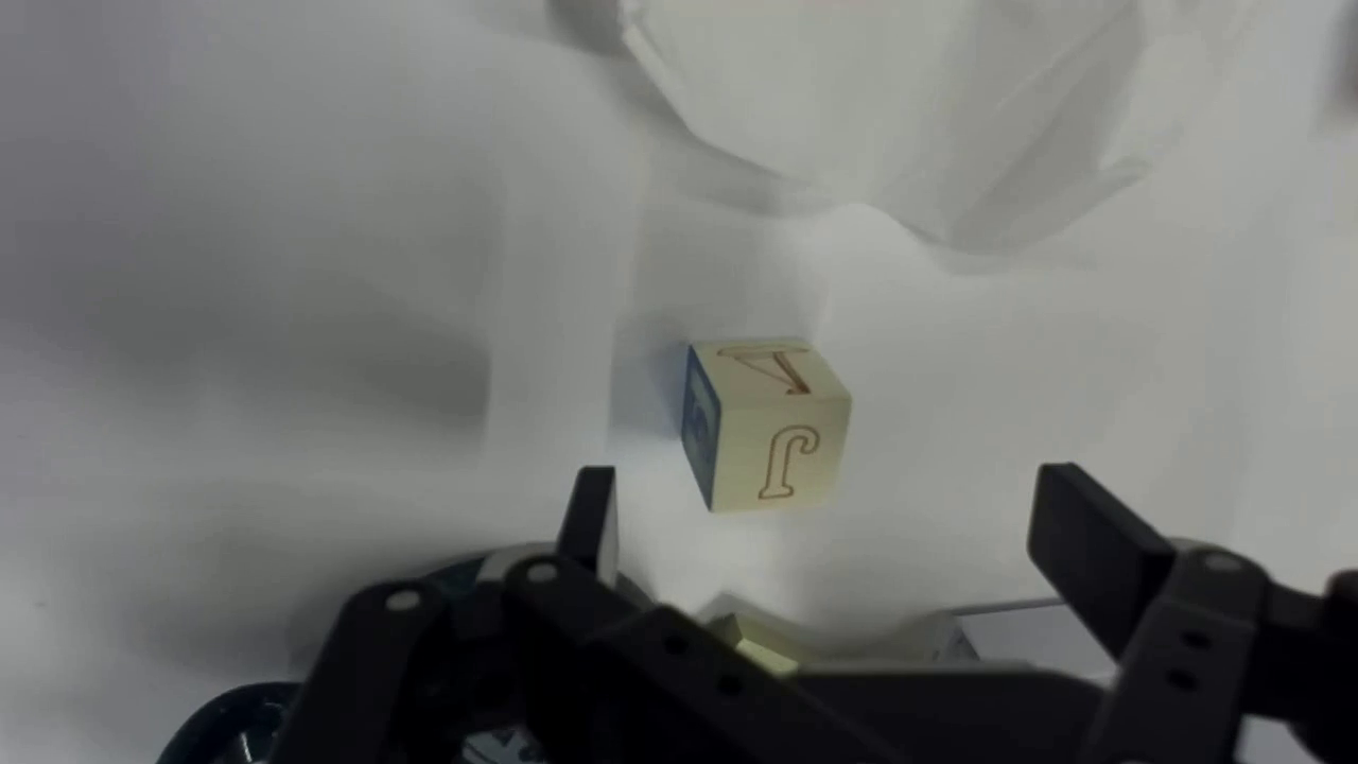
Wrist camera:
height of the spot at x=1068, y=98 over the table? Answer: 0.016 metres.
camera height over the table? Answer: 0.161 metres.
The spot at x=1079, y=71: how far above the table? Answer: 0.016 metres.
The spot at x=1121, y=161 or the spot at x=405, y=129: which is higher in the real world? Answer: The spot at x=1121, y=161.
